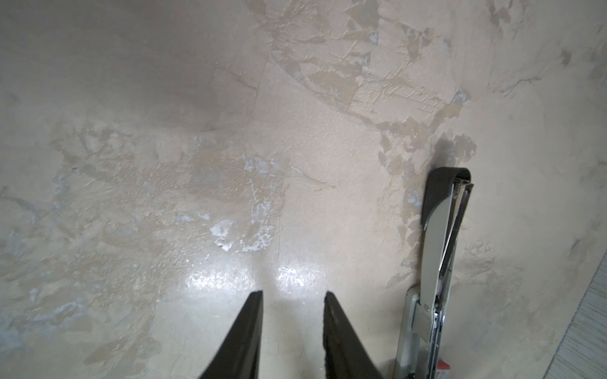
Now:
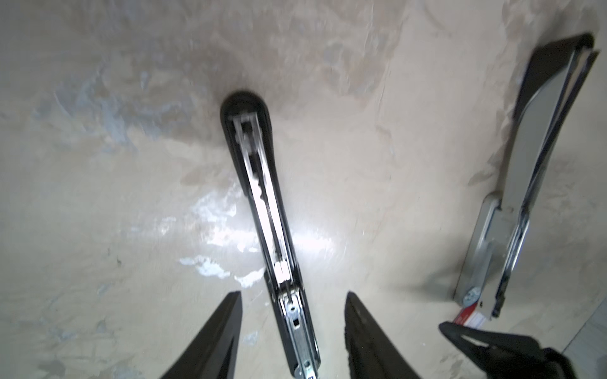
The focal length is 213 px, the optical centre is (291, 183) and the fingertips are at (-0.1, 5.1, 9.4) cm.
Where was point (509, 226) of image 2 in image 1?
[428, 322]
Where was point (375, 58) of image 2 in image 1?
[264, 221]
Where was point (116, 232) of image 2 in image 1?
out of view
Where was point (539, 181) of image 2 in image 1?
[447, 282]
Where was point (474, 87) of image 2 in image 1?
[369, 216]
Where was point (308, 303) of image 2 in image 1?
out of view
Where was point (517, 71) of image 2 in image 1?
[408, 194]
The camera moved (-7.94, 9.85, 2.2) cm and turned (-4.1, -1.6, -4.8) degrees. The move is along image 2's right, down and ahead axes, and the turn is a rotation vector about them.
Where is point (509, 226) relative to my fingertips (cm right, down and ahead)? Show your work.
Same point in image 1: (428, 322)
Lens distortion: small
Without the rotation = (428, 322) rotated by (4.1, 1.6, 4.8) degrees = (419, 314)
Shift in x = 419 − 509 = -90 px
Pixels from centre = 419 − 291 = 128 px
Depth = (focal length × move right − pixels from centre × move ahead) / shift = (213 × (-7.94) − 128 × 2.2) / (-90) = (-1691.22 − 281.6) / (-90) = -1972.82 / (-90) = 21.9 cm
Right of the camera ≈ 22.6 cm
Down from the camera ≈ 4.2 cm
From the fingertips = (right, down, depth) − fingertips = (22.6, 4.2, 21.9) − (-0.1, 5.1, 9.4) = (22.7, -0.9, 12.5) cm
Is that point where the fingertips would close? no
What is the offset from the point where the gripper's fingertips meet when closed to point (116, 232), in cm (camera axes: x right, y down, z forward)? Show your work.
Same point in image 1: out of view, so can't triangulate
Depth ≈ 14.7 cm
Right of the camera ≈ -12.1 cm
Down from the camera ≈ 3.2 cm
From the fingertips = (right, down, depth) − fingertips = (-12.1, 3.2, 14.7) − (-0.1, 5.1, 9.4) = (-12.0, -1.9, 5.3) cm
Is that point where the fingertips would close? no
